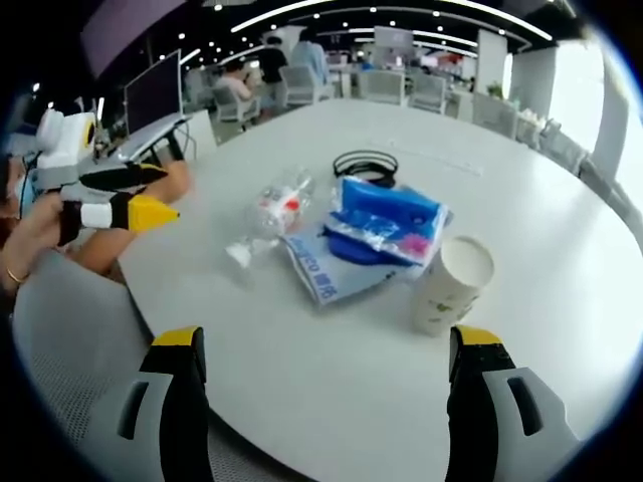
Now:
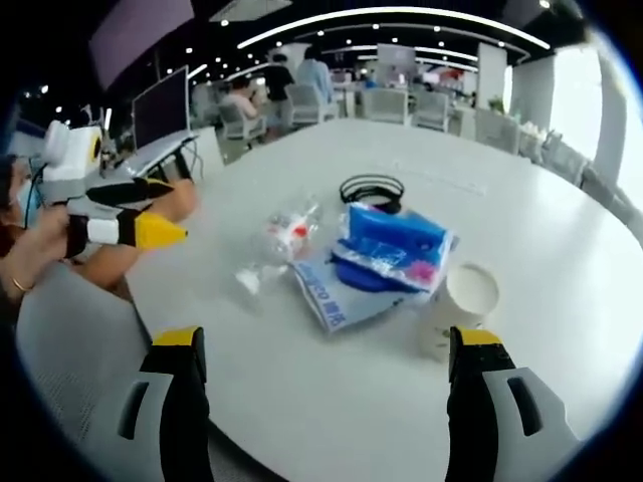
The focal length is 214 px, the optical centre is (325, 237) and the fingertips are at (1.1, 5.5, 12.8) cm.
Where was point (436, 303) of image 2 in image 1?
[430, 276]
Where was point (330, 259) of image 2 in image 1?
[322, 233]
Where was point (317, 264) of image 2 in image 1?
[309, 238]
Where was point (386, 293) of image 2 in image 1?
[378, 266]
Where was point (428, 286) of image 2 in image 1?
[422, 259]
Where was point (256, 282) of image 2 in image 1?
[247, 256]
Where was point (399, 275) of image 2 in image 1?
[392, 248]
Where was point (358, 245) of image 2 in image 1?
[350, 218]
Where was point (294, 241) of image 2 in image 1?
[286, 215]
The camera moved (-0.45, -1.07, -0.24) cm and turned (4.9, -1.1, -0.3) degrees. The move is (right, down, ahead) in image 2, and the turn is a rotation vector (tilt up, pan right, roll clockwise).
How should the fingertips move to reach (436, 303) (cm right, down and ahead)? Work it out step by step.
In image 1: (430, 276)
Lens distortion: too large to triangulate
Depth by eye ~ 15.4 cm
Right of the camera ~ 9.2 cm
Down from the camera ~ 5.5 cm
Offset = (right, down, depth) - fingertips = (9.2, 5.5, 15.4) - (1.1, 5.5, 12.8) = (8.1, 0.0, 2.6) cm
Would the fingertips close on that exact spot? no
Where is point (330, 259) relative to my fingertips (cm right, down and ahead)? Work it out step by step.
In image 1: (322, 233)
Lens distortion: small
Corrected for the turn = (322, 233) rotated by (-4.9, 1.1, 0.3) degrees = (326, 251)
Shift in y = 251 - 259 = -8 px, too small to triangulate
Depth by eye ~ 27.1 cm
Right of the camera = (x - centre x) * depth / focal length = (330 - 325) * 27.1 / 214 = 0.6 cm
Down from the camera = (y - centre y) * depth / focal length = (259 - 237) * 27.1 / 214 = 2.8 cm
Offset = (right, down, depth) - fingertips = (0.6, 2.8, 27.1) - (1.1, 5.5, 12.8) = (-0.5, -2.7, 14.3) cm
Would the fingertips close on that exact spot? no
